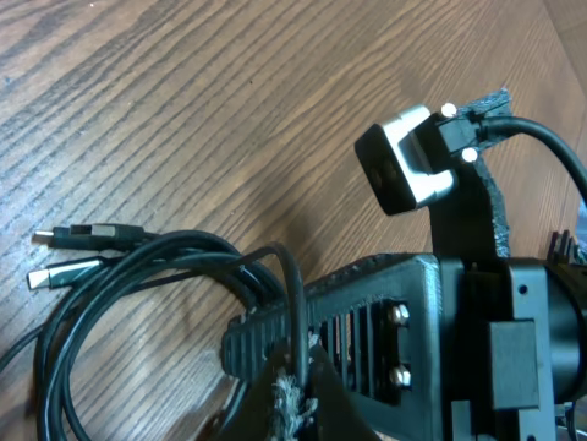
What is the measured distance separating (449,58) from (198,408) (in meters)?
0.434

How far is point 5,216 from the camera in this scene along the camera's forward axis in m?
0.174

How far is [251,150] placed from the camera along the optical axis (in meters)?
0.259

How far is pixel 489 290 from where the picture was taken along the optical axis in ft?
0.430

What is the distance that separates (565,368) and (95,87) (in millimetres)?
245

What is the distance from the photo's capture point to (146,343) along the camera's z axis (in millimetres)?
200

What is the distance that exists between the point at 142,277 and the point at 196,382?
2.54 inches

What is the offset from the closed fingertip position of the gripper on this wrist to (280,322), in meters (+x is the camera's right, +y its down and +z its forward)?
(-0.006, 0.002, 0.046)

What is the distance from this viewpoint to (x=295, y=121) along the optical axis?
287mm

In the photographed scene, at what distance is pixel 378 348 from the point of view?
14.3cm

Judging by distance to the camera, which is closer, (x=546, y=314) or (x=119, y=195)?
(x=546, y=314)

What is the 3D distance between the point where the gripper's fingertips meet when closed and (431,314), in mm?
59

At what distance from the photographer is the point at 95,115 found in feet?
0.671

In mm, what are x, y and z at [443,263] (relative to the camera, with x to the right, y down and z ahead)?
(52, 15, 137)

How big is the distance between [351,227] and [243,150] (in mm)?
103

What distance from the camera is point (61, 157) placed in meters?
0.191

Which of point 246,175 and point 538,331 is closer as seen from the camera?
point 538,331

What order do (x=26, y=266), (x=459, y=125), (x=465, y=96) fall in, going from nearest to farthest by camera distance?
1. (x=459, y=125)
2. (x=26, y=266)
3. (x=465, y=96)

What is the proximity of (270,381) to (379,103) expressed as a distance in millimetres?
321

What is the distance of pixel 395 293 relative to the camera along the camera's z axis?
13.7cm

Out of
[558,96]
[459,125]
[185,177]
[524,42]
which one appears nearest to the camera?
[459,125]

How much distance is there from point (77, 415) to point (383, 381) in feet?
0.446

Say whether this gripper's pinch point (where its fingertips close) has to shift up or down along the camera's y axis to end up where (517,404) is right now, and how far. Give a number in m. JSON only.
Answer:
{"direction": "down", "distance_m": 0.023}

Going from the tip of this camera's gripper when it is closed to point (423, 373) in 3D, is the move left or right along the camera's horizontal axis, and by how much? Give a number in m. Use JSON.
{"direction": "right", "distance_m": 0.042}

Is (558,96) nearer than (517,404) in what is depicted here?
No

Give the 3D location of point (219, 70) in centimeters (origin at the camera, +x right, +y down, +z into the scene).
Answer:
(-4.7, -9.5, 25.4)

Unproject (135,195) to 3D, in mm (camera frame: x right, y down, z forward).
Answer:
(-83, -13, 209)
